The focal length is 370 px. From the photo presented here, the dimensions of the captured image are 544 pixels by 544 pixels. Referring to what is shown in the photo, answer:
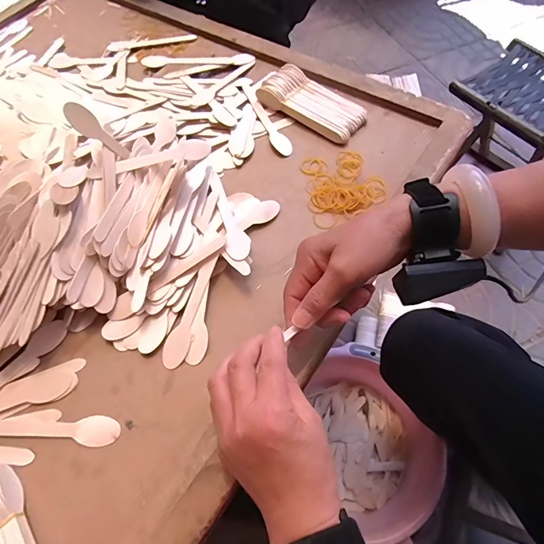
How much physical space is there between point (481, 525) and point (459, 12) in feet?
5.823

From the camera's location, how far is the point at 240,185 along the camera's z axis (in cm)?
51.3

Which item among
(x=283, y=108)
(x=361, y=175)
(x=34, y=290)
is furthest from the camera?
(x=283, y=108)

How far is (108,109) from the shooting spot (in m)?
0.559

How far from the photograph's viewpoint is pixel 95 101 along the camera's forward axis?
57.2cm

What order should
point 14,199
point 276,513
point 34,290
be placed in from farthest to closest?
point 14,199, point 34,290, point 276,513

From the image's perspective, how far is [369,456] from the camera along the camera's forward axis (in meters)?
0.734

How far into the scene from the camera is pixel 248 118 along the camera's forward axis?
1.859 feet

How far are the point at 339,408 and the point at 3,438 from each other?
0.583m

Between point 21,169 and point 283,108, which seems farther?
point 283,108

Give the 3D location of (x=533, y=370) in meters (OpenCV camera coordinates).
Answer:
(0.301, 0.113, 0.430)

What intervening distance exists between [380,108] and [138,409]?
1.719 ft

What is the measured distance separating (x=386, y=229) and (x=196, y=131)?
37.2 cm

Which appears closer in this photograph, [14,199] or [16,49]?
[14,199]

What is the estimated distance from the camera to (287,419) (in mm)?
258

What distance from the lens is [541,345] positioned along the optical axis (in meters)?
0.857

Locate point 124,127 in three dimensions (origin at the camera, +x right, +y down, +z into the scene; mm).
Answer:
(-211, -208, 536)

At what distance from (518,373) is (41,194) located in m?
0.586

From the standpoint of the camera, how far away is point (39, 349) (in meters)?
0.417

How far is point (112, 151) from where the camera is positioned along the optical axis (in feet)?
1.439

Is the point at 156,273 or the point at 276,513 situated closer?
the point at 276,513

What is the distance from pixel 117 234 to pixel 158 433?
0.703 feet

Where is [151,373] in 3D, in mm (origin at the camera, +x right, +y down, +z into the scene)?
(-129, 107, 397)
